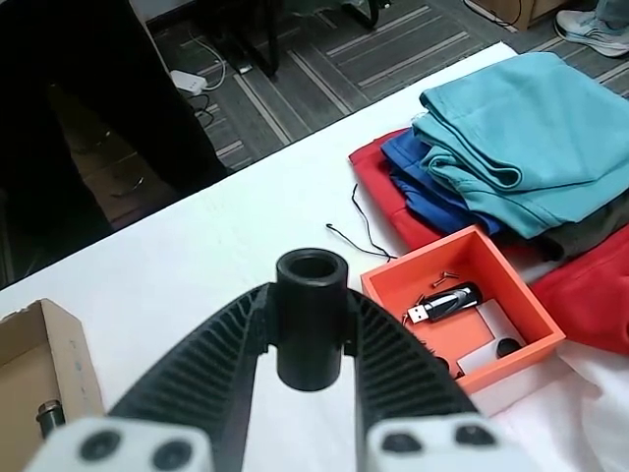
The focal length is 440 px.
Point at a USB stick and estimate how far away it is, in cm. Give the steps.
Location: (442, 300)
Endpoints: (409, 317), (479, 291)
Size in pixels = sqrt((479 - 409)^2 + (317 - 291)^2) = 75 px
True size ≈ 5.8 cm
Depth = focal length * true size / size in pixels = 440 * 5.8 / 75 = 34.0 cm
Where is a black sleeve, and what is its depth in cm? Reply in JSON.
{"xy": [312, 339], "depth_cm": 13.0}
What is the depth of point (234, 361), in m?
0.101
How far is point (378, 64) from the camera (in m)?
1.469
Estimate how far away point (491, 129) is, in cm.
36.2
